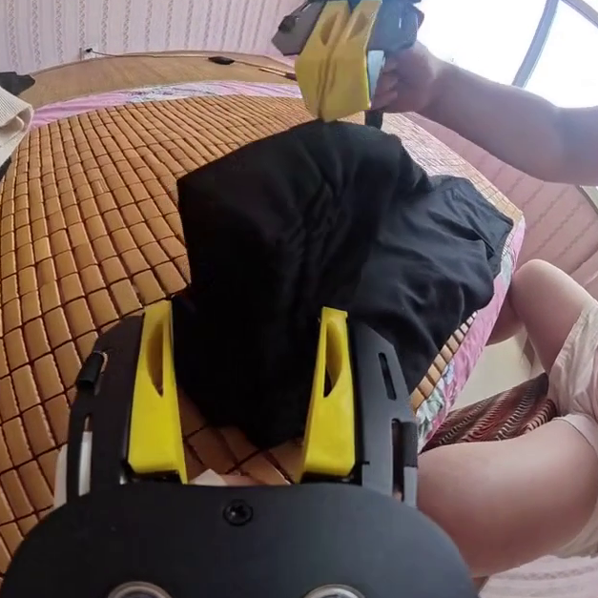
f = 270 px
Input: I'd like the distance from the camera to pixel (106, 84). Use inches. Just the number.
Output: 25.5
Input: Now find how far pixel (275, 530) is from pixel (376, 512). Use inches. Just the number.
Output: 0.9
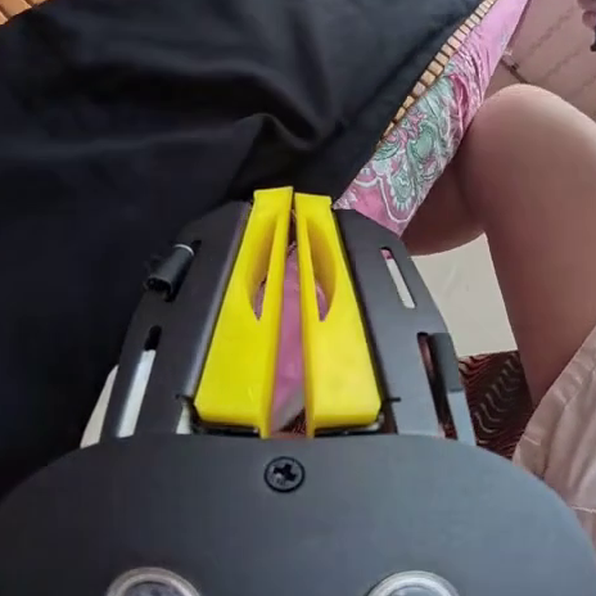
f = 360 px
Input: I'd like the distance from the camera to pixel (341, 337). Use inches. Just the number.
Output: 3.2
Input: Now find how far pixel (370, 41) is from pixel (192, 17). Use inches. Just the number.
Output: 6.9
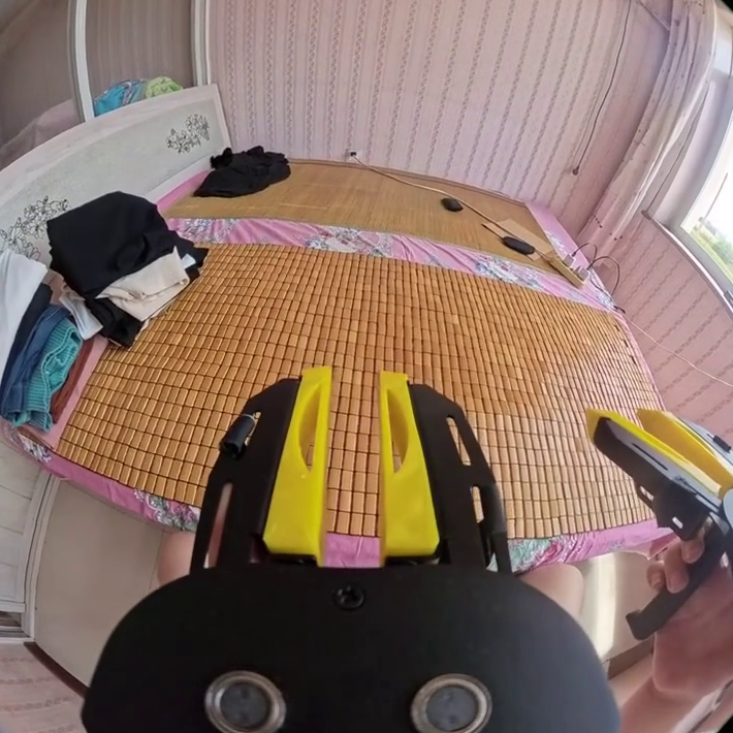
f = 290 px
Input: I'd like the distance from the camera to pixel (583, 157). Use inches. Just the number.
Output: 54.0
Input: Now find how far pixel (148, 383) is from pixel (283, 322). Use inches. Just the number.
Output: 15.9
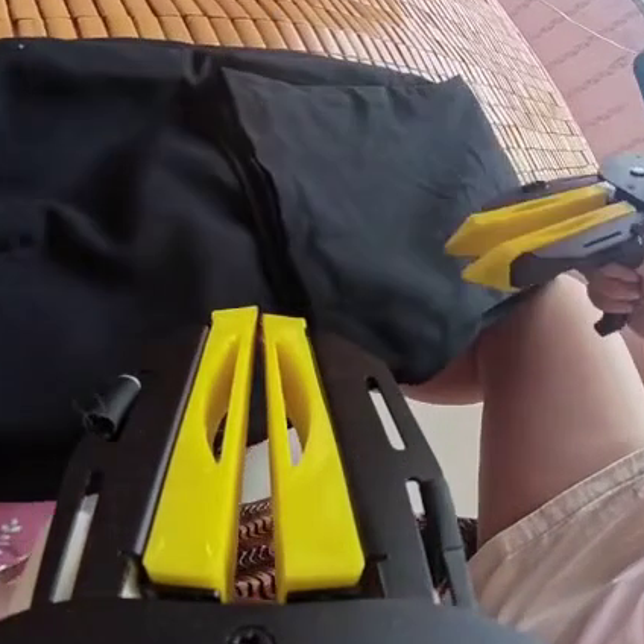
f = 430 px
Input: I'd like the distance from the camera to pixel (340, 117). Use inches. Just the number.
Output: 14.1
Input: Now find how far pixel (340, 117) is from pixel (198, 489). Use inches. Just the number.
Output: 14.1
